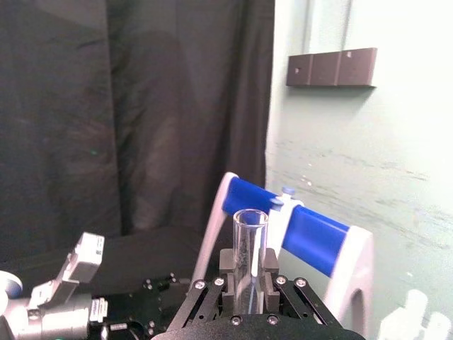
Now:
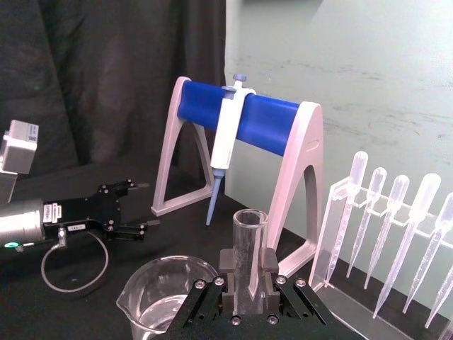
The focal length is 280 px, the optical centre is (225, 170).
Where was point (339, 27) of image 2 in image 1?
[382, 127]
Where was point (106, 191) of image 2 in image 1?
[150, 287]
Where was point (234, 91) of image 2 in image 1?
[282, 204]
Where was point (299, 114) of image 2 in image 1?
[349, 240]
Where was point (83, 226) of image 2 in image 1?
[125, 325]
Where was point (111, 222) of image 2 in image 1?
[152, 324]
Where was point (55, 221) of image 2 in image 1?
[101, 320]
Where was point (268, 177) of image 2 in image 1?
hidden
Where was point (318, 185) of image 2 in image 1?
[365, 306]
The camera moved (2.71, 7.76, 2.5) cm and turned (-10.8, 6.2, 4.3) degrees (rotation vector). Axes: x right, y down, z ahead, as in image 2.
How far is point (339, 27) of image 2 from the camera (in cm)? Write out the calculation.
Match in image 1: (382, 127)
Lens distortion: small
Corrected for the turn = (382, 127) rotated by (10.8, -6.2, -4.3) degrees = (345, 64)
Disparity in y = 64 - 27 = 37 px
Pixels from centre = 64 - 170 = -106 px
Depth = (focal length * move down - pixels from centre * move ahead) / disparity = (280 * 7.76 - (-106) * 2.5) / 37 = (2172.8 - (-265)) / 37 = 2437.8 / 37 = 65.9 cm
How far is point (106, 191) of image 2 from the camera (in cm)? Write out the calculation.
Match in image 1: (150, 287)
Lens distortion: small
Corrected for the turn = (150, 287) rotated by (10.8, -6.2, -4.3) degrees = (129, 238)
Disparity in y = 238 - 191 = 47 px
Pixels from centre = 238 - 170 = 68 px
Depth = (focal length * move down - pixels from centre * move ahead) / disparity = (280 * 7.76 - 68 * 2.5) / 47 = (2172.8 - 170) / 47 = 2002.8 / 47 = 42.6 cm
